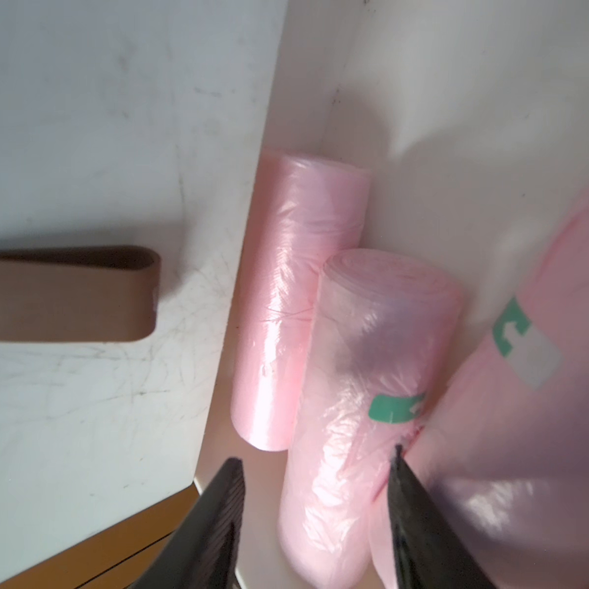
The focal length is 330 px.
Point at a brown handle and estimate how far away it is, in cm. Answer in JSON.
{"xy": [61, 293], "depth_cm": 7.4}
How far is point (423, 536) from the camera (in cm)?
6.6
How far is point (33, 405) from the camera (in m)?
0.091
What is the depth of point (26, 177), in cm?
6.5
